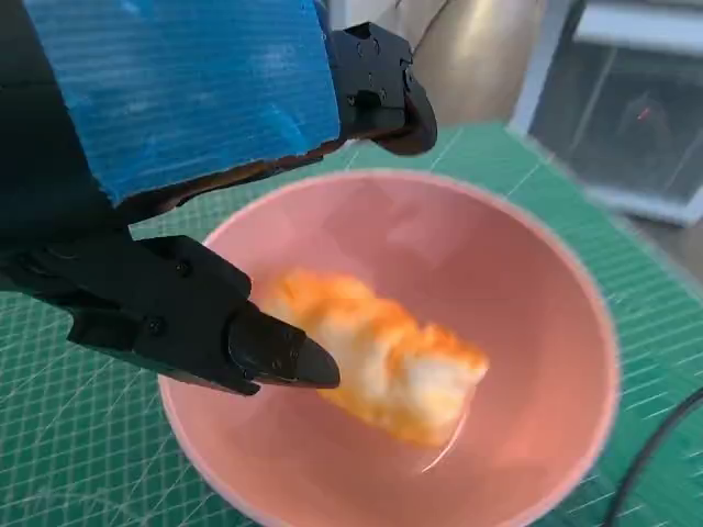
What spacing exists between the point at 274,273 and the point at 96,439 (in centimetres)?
14.2

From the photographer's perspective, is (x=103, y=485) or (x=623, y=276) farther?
(x=623, y=276)

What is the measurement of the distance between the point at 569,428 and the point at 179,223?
1.074ft

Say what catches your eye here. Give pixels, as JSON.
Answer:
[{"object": "bread", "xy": [383, 361]}]

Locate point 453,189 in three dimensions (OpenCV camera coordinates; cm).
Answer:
(5.6, -4.2, 23.5)

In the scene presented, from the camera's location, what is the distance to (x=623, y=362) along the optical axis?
0.283 m

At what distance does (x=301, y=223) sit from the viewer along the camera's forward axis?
24.2 centimetres

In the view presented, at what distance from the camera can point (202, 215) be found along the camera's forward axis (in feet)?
1.252

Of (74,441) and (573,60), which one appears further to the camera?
(573,60)

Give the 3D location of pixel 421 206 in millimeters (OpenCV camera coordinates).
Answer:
(41, -34, 248)

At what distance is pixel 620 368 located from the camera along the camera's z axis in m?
0.280

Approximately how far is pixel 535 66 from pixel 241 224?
3.119 feet

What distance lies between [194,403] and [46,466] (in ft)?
0.452

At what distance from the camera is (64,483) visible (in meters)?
0.229

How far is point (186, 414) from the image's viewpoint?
158 millimetres

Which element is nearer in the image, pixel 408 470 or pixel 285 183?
pixel 408 470

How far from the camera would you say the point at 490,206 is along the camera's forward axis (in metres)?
0.230

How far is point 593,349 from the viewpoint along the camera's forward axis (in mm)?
183
